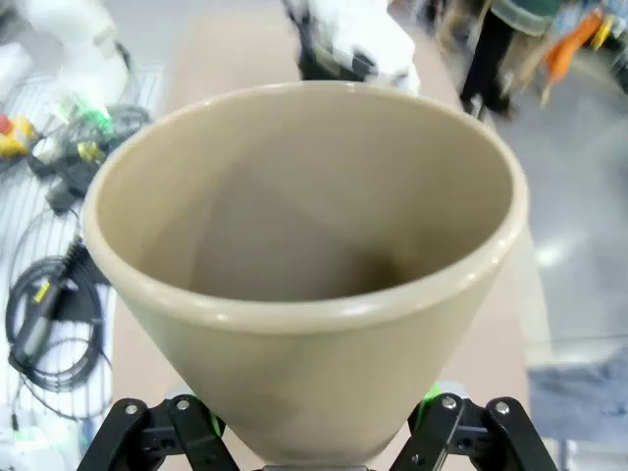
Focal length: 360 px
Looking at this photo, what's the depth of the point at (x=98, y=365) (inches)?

19.0

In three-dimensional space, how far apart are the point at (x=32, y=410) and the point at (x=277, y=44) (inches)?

32.3

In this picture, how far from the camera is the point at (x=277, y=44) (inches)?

24.7

